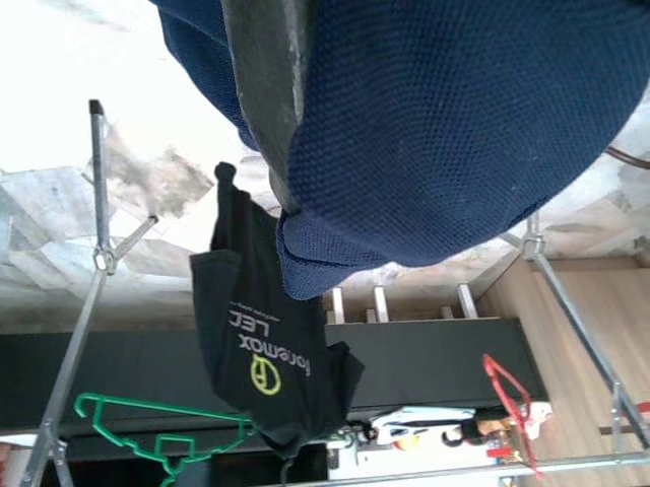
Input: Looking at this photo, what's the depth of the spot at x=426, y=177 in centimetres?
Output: 8.9 centimetres
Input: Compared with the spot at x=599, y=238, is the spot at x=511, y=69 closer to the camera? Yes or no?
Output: yes
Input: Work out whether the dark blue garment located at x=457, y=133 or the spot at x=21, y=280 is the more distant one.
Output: the spot at x=21, y=280
